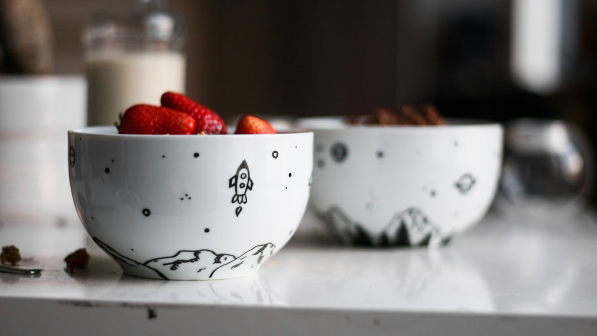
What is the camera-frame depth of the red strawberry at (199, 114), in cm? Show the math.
Opposite edges: (166, 91), (219, 134)
Physical size parallel to the image plane: about 3.7 cm
Size in pixels = sqrt((219 - 166)^2 + (134 - 91)^2) = 68 px
Focal length: about 1340 px
Distance from the camera = focal length * physical size / size in pixels = 1340 * 3.7 / 68 = 72.9 cm
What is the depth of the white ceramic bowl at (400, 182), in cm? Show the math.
Opposite edges: (296, 125), (504, 133)
Physical size parallel to the image plane: about 12.3 cm
Size in pixels = sqrt((504 - 296)^2 + (133 - 125)^2) = 208 px
Distance from the camera = focal length * physical size / size in pixels = 1340 * 12.3 / 208 = 79.2 cm
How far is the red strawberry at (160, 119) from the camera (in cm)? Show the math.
Opposite edges: (115, 124), (196, 124)
Physical size parallel to the image plane: about 4.3 cm
Size in pixels = 196 - 115 = 81 px
Distance from the camera = focal length * physical size / size in pixels = 1340 * 4.3 / 81 = 71.1 cm
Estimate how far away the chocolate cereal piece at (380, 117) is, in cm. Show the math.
Opposite edges: (365, 120), (399, 121)
Physical size parallel to the image plane: about 2.1 cm
Size in pixels = sqrt((399 - 365)^2 + (121 - 120)^2) = 34 px
Distance from the camera = focal length * physical size / size in pixels = 1340 * 2.1 / 34 = 82.8 cm
